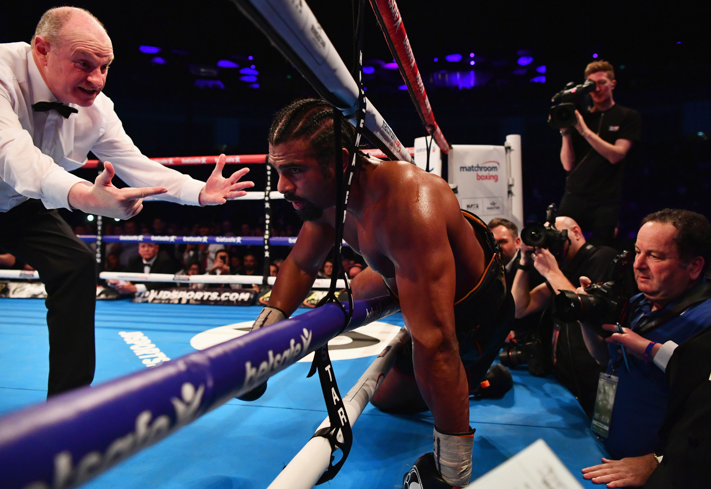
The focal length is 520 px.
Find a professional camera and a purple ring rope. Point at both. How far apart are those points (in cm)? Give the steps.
Professional camera: at (599, 298), depth ≈ 161.5 cm
Purple ring rope: at (193, 239), depth ≈ 363.7 cm
Gap across the image ≈ 189.3 cm
Depth gap = 363.7 - 161.5 = 202.2 cm
Straight-line distance = √(gap across the image² + depth gap²) = √(189.3² + 202.2²) = 277.0 cm
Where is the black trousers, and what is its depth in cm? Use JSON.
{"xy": [592, 217], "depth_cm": 247.6}
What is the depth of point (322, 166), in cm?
141.5
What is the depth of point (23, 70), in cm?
151.5
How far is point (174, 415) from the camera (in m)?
0.76
